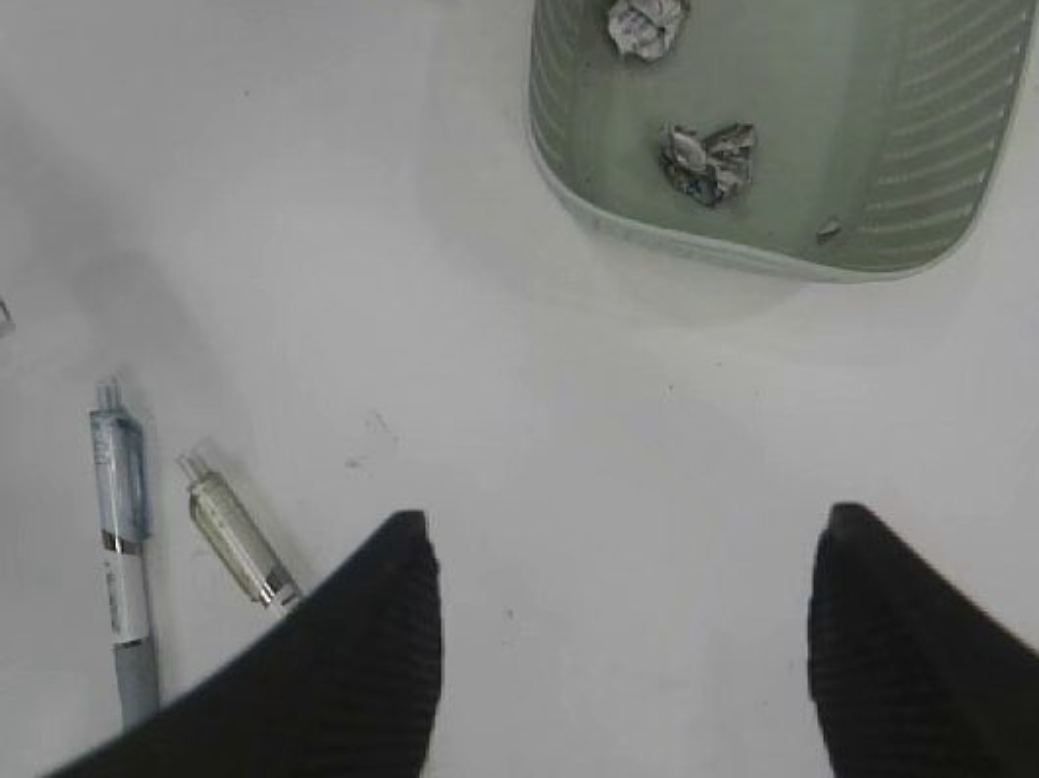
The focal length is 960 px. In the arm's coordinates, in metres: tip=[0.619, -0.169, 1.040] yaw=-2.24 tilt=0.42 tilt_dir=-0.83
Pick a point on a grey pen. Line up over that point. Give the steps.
Grey pen: pixel (114, 430)
Going straight down, the gripper lands at: (564, 388)
Error right in the image ≈ -0.163 m
Error up in the image ≈ -0.013 m
Image right, in the arm's axes = (cos(yaw), sin(yaw)) = (cos(-2.24), sin(-2.24)) = (-0.620, -0.784)
Image up, in the arm's axes = (-sin(yaw), cos(yaw)) = (0.784, -0.620)
Move = error right × image right + error up × image up = -0.163 × (-0.620, -0.784) + (-0.013) × (0.784, -0.620) = (0.091, 0.136) m
New position = tip + move = (0.619, -0.169) + (0.091, 0.136) = (0.710, -0.033) m
Length of the move = √(0.091² + 0.136²) = 0.164 m
Lined up to begin with (within 0.02 m)? 0.164 ≥ 0.02, so no
